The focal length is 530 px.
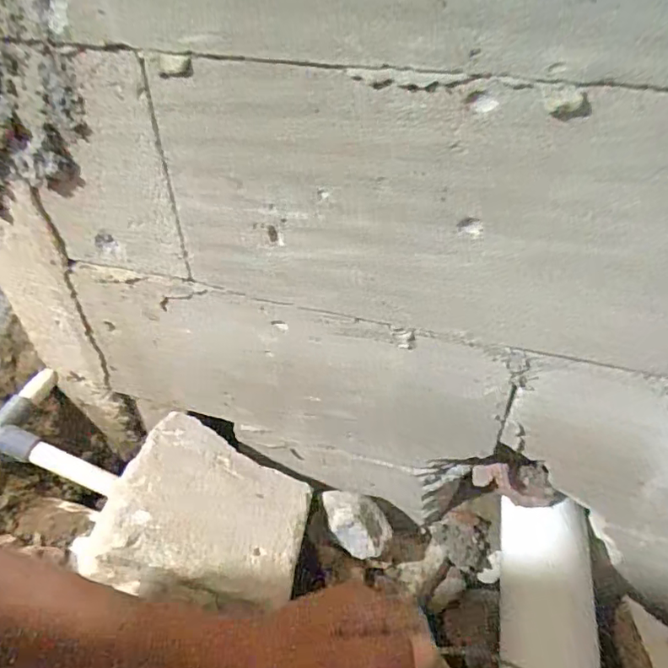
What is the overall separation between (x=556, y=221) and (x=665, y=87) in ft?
0.311

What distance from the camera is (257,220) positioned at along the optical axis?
0.424 meters

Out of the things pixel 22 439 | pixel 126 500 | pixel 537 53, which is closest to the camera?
pixel 537 53

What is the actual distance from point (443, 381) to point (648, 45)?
0.288 meters

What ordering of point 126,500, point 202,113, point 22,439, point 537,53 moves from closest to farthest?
1. point 537,53
2. point 202,113
3. point 126,500
4. point 22,439

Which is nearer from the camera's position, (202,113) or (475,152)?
(475,152)

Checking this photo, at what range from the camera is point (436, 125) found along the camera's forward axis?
1.103 ft

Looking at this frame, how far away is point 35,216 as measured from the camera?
1.598 feet

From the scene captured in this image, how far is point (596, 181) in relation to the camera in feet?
1.068

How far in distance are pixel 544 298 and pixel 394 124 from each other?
0.171m

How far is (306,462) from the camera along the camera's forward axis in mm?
637

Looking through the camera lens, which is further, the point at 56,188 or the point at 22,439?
the point at 22,439

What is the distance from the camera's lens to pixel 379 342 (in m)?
0.474

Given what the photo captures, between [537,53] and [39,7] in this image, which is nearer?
[537,53]

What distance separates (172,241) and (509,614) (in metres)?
0.481

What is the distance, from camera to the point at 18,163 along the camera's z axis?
440 mm

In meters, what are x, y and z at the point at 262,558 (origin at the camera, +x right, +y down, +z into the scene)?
(-0.069, 0.217, 0.508)

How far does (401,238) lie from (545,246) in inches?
4.00

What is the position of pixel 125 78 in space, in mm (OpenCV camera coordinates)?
(-148, -181, 374)

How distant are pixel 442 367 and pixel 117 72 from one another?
1.118 ft

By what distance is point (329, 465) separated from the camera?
628mm

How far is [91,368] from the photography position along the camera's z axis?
2.140ft

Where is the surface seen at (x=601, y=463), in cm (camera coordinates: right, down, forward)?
(24.7, 11.9, 48.6)
